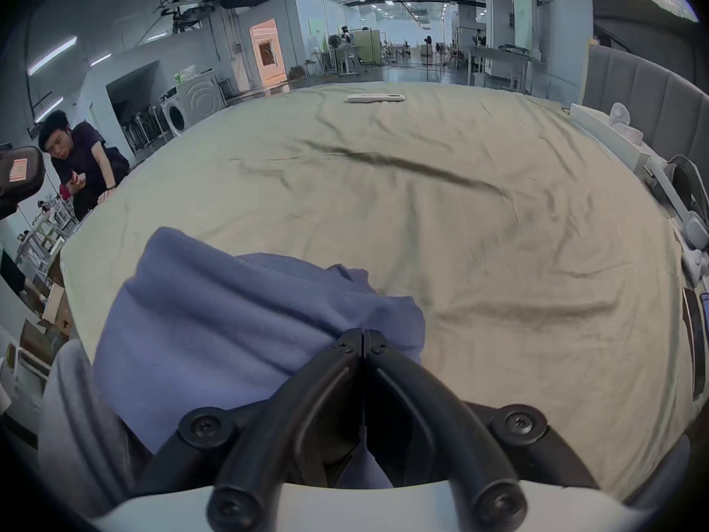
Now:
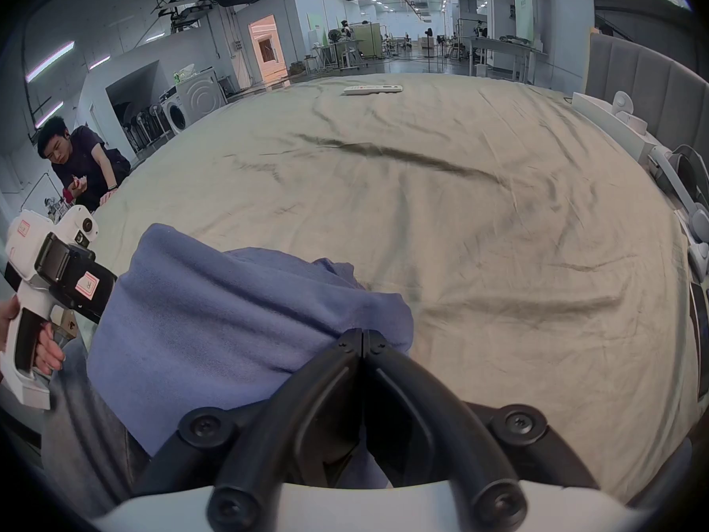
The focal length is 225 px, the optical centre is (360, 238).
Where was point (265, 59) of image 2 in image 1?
[265, 63]
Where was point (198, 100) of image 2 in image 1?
[198, 102]
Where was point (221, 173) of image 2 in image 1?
[227, 177]
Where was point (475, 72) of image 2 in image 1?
[473, 80]
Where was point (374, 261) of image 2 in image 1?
[386, 268]
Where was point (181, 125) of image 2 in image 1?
[180, 127]
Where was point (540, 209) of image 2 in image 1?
[540, 219]
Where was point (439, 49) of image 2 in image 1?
[437, 57]
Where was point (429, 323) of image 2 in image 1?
[441, 326]
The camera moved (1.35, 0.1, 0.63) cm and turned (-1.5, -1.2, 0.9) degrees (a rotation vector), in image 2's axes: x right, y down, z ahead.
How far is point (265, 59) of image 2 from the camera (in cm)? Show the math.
Match in image 1: (265, 63)
Lens distortion: too large to triangulate
Depth by eye ~ 523.9 cm
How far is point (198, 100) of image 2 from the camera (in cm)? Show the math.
Match in image 1: (198, 102)
Lens distortion: too large to triangulate
Depth by eye ~ 179.7 cm
